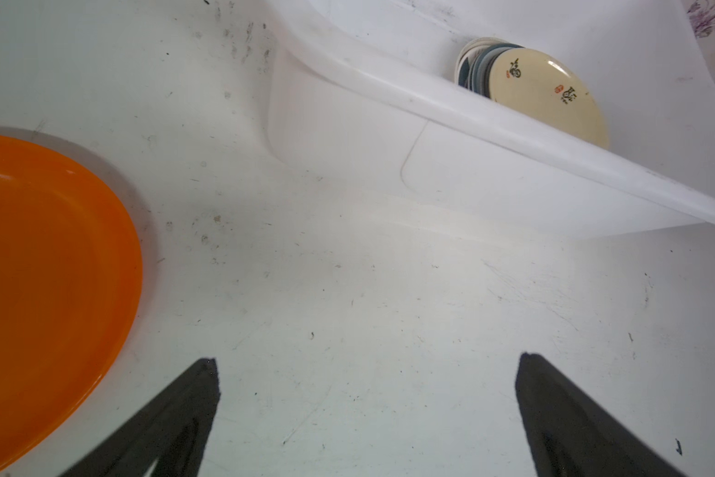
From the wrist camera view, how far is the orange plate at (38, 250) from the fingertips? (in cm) 18.4cm
